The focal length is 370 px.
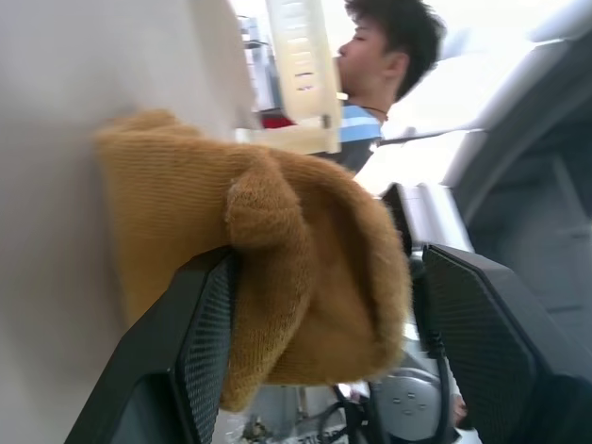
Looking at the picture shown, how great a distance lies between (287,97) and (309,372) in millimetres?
265

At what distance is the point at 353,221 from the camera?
0.321 ft

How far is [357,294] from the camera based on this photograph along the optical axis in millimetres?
101

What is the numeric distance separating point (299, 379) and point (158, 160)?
7.1 cm

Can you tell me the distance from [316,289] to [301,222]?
0.81 inches

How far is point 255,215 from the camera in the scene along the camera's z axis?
8.8cm

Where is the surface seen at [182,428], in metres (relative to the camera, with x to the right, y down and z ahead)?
(-0.020, 0.036, 0.063)

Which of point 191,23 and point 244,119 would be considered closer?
point 191,23

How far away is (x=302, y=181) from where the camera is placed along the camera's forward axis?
0.099 metres

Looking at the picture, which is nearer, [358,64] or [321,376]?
[321,376]

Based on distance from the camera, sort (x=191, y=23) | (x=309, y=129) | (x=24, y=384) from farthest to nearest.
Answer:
(x=309, y=129) → (x=191, y=23) → (x=24, y=384)

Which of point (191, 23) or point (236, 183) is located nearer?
point (236, 183)

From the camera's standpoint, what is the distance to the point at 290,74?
0.313 m

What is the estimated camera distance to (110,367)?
0.059 metres

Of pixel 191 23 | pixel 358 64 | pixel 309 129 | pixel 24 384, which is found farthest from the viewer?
pixel 358 64

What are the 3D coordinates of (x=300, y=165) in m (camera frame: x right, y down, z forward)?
(0.001, -0.015, 0.099)

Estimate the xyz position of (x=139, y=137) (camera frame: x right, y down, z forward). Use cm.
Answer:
(-4.3, -2.4, 10.2)

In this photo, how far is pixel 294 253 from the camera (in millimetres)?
93

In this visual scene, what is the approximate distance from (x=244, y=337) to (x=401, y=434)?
22.4cm

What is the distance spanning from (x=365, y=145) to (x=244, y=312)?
0.784 m

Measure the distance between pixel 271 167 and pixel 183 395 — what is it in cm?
5.6

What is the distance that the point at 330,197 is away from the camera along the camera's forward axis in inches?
3.90

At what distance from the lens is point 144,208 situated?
101mm
